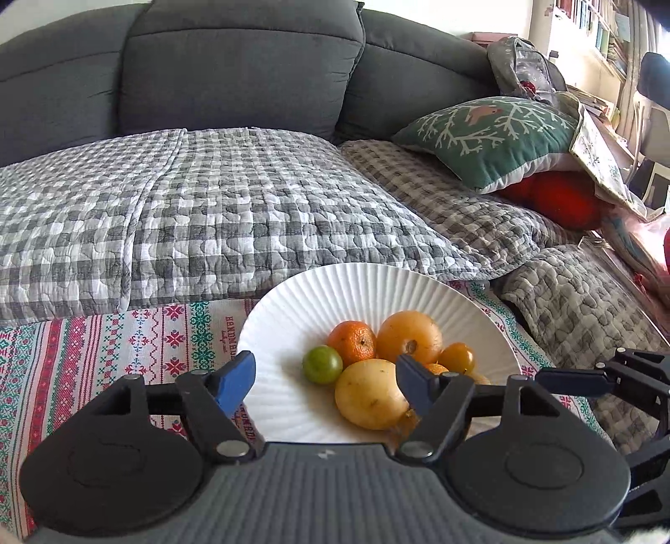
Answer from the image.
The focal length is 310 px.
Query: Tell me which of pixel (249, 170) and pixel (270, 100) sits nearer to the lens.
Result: The nearer one is pixel (249, 170).
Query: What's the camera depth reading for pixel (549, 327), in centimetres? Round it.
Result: 29 cm or so.
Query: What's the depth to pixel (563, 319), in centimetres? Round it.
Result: That's 28 cm.
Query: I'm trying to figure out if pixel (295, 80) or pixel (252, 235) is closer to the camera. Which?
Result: Pixel (252, 235) is closest.
